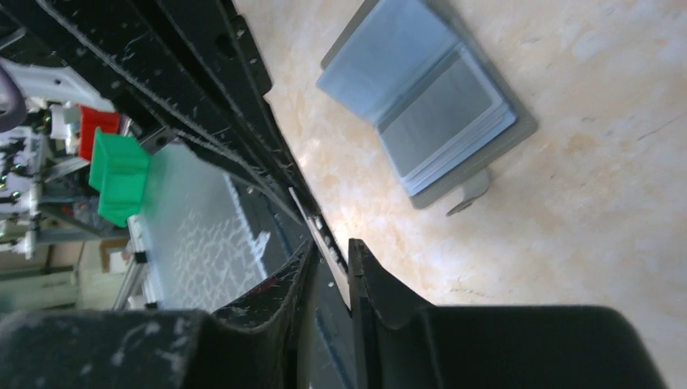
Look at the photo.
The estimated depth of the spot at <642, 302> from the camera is 182 millimeters.
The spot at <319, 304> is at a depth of 361 millimeters.
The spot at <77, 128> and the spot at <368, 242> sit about 1076 millimeters from each other.
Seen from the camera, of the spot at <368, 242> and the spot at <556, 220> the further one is the spot at <368, 242>.
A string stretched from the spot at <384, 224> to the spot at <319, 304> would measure 120 millimeters.
